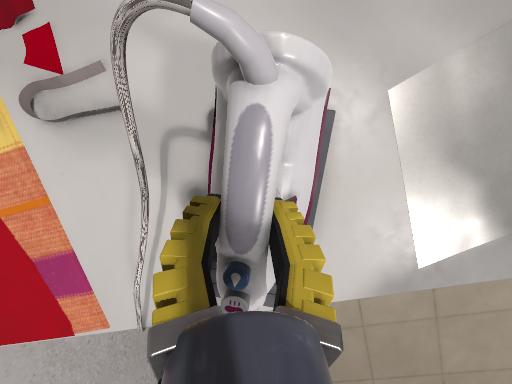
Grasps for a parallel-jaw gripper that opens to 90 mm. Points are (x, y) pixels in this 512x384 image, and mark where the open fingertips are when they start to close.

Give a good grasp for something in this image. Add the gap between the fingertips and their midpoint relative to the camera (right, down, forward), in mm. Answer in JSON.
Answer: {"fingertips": [[63, 109], [71, 128]], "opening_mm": 25, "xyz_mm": [-246, -95, 260]}

